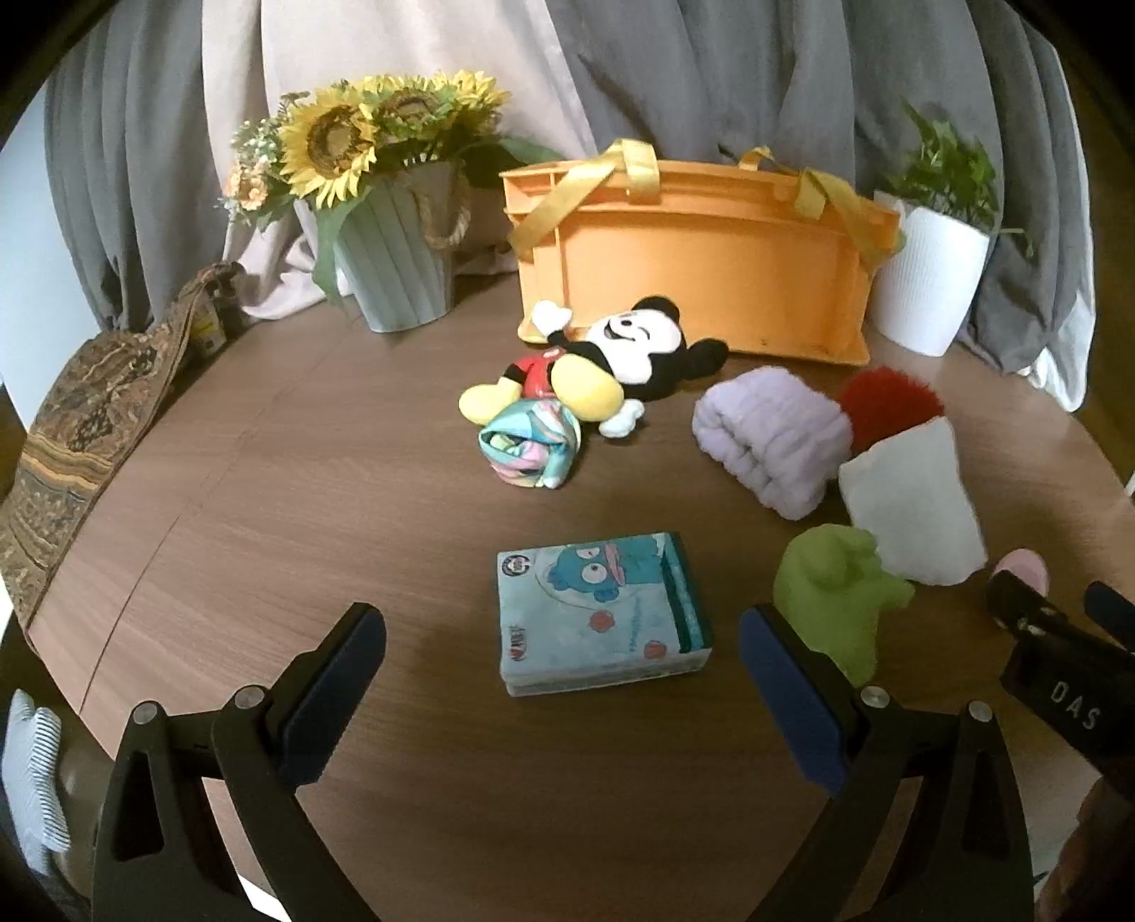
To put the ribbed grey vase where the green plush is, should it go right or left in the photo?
right
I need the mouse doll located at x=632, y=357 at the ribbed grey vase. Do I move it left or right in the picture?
left
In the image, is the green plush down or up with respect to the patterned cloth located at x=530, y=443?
down
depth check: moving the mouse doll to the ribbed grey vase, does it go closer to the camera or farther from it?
farther
